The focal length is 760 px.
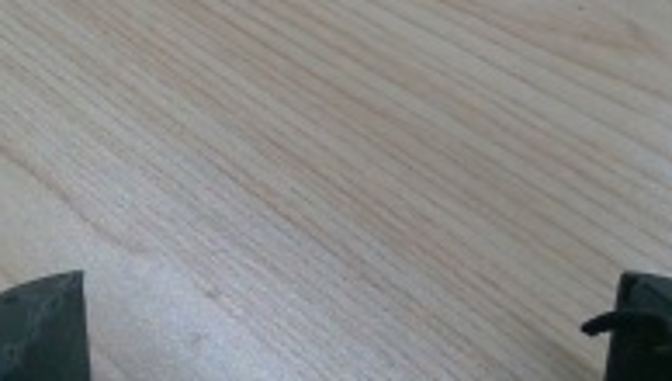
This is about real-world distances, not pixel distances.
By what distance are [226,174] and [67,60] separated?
0.133 feet

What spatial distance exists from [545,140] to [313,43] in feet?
0.151

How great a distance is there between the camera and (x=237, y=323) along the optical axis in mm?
110

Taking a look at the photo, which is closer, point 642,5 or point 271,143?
point 271,143

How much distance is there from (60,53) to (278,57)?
0.041 meters

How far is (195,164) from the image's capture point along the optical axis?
127 millimetres

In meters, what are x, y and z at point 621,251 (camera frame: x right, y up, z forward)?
(0.045, -0.010, 0.121)

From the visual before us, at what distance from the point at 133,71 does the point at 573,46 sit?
82 millimetres

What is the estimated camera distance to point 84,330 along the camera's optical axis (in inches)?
3.38

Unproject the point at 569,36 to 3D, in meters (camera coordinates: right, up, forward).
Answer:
(0.044, 0.029, 0.150)

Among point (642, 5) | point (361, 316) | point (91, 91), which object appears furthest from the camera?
point (642, 5)

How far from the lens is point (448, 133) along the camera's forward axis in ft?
0.440

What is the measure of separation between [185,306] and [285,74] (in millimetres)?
50

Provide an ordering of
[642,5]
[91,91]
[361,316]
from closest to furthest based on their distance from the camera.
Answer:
[361,316]
[91,91]
[642,5]

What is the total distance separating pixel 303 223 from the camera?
12.2cm

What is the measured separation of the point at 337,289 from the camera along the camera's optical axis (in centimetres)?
11.5

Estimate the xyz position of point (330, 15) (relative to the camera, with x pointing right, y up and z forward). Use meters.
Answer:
(-0.001, 0.033, 0.150)

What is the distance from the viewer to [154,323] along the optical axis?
0.358 ft

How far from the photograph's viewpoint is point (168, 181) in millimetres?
125

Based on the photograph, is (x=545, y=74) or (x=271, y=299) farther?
(x=545, y=74)

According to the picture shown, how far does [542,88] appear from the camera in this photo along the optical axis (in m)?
0.141

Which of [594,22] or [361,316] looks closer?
[361,316]

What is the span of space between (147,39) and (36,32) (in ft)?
0.070
